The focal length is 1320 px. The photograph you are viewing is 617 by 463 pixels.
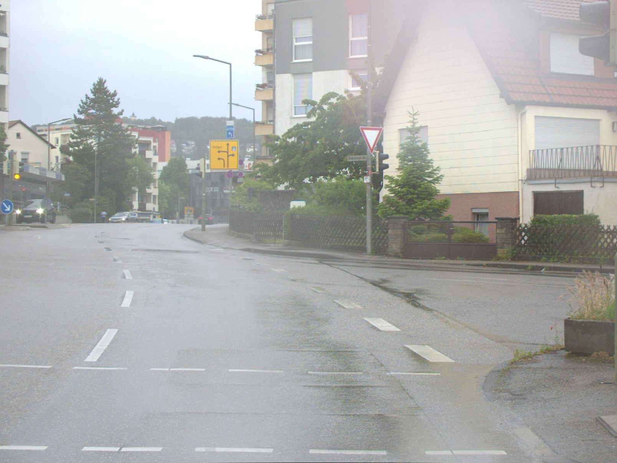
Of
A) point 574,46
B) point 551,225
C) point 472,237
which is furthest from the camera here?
point 574,46

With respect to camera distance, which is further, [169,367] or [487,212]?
[487,212]

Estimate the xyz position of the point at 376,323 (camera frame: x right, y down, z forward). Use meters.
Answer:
(0.85, 1.15, 16.63)

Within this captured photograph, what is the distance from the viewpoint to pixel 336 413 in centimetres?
961

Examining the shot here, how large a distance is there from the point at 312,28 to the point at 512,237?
3756cm

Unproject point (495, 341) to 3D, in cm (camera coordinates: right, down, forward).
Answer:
(213, 124, 1506)

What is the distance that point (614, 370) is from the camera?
36.9 ft

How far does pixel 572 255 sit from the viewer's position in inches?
1293

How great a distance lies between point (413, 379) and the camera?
37.8ft

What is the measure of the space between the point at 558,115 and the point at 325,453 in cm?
3062

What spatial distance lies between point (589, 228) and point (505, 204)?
6.18 metres

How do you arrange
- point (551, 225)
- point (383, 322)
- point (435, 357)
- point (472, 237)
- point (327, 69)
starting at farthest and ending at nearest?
point (327, 69) → point (472, 237) → point (551, 225) → point (383, 322) → point (435, 357)

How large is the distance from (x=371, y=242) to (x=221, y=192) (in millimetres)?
30496

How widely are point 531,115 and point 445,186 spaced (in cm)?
325

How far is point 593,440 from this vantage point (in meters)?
8.48

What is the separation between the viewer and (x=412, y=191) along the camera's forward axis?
121 feet

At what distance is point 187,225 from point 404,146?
25797 mm

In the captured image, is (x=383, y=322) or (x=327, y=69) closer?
(x=383, y=322)

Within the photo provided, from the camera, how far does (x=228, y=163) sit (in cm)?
6716

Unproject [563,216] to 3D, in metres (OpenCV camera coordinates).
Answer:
(6.52, -0.38, 33.72)

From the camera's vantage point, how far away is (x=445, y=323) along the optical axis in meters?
16.6

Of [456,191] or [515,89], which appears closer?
[515,89]

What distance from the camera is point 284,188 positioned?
2273 inches
